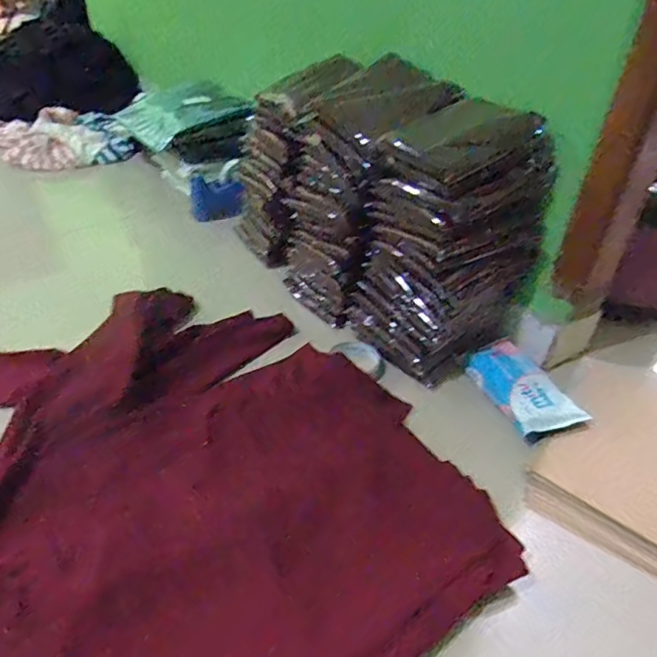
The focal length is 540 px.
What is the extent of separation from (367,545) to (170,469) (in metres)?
0.250

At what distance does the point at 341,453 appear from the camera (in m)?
0.689

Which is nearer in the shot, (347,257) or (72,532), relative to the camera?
(72,532)

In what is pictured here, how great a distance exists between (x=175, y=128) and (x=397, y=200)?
2.497 feet

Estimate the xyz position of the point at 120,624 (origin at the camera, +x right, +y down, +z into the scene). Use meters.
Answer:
(-0.199, 0.284, 0.516)

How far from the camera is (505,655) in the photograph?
1.813 feet

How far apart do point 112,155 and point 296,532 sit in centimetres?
126.2

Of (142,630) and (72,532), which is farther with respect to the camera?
(72,532)

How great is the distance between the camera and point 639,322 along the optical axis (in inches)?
40.26

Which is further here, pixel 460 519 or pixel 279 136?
pixel 279 136

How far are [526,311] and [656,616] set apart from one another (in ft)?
1.474

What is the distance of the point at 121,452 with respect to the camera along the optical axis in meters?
0.652

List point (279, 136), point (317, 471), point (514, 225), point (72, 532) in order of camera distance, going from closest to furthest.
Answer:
point (72, 532) → point (317, 471) → point (514, 225) → point (279, 136)

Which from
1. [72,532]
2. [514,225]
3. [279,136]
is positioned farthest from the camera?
[279,136]

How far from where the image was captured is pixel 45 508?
1.976 ft

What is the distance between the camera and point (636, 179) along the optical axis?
33.51 inches

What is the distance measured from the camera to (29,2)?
219.3cm

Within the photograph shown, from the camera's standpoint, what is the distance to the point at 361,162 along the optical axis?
807mm

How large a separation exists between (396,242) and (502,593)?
18.54 inches

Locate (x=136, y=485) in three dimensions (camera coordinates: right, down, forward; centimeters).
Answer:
(-22.5, 18.3, 62.9)

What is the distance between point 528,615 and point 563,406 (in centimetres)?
30.0

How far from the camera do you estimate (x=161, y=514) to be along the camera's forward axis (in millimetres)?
609

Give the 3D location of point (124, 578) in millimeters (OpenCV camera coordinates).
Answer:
(-210, 256, 552)
